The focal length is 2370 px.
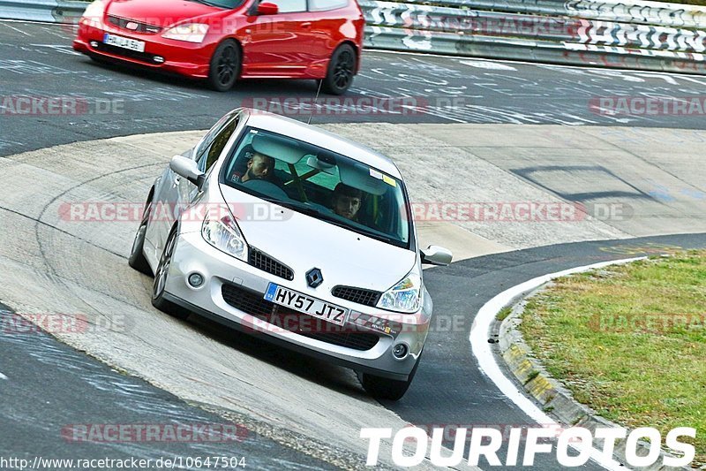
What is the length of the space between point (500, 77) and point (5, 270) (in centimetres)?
3456

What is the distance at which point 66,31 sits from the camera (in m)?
40.6

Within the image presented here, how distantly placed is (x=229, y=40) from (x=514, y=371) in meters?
17.1

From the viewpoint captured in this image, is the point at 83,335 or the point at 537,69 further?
the point at 537,69

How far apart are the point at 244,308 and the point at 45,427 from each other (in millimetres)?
4792

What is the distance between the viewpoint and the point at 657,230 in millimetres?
34031

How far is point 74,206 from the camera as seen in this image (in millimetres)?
22234

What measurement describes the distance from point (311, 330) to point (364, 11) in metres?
34.8

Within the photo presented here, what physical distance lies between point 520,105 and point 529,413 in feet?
92.1

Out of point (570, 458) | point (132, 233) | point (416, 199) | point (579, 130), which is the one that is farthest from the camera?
point (579, 130)

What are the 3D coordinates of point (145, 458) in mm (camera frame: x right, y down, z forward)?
(-932, 997, 10648)

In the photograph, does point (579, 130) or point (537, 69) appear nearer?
point (579, 130)

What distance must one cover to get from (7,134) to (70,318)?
12.0m

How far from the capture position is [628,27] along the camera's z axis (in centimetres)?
5725

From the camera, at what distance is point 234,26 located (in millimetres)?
35437

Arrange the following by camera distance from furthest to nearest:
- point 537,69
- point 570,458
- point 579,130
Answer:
1. point 537,69
2. point 579,130
3. point 570,458

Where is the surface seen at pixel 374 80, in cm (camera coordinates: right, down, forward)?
(40, -285, 4381)

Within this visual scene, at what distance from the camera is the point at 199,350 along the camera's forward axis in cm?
1504

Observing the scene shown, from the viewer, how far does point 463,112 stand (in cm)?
4137

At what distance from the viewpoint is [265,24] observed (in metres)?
36.7

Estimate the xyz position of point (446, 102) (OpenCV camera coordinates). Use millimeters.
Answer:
(1681, -2367, 42469)

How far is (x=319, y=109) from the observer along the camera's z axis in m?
37.6
